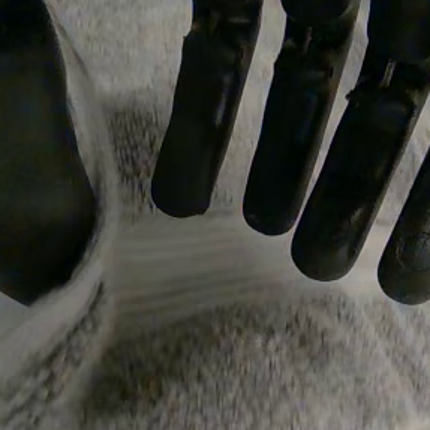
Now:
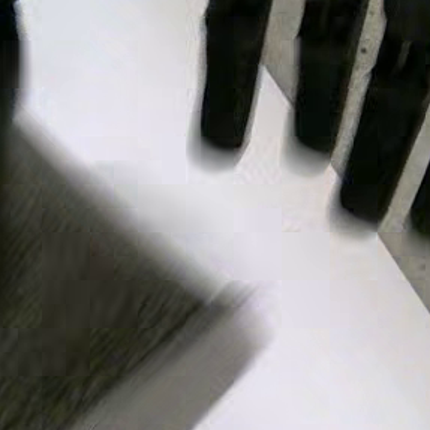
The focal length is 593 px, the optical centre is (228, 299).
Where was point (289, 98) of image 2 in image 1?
out of view
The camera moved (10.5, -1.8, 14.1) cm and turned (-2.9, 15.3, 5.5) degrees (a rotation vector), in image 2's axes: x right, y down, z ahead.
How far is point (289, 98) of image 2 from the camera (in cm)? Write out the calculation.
Same point in image 1: out of view, so can't triangulate
Estimated depth ≈ 53.3 cm
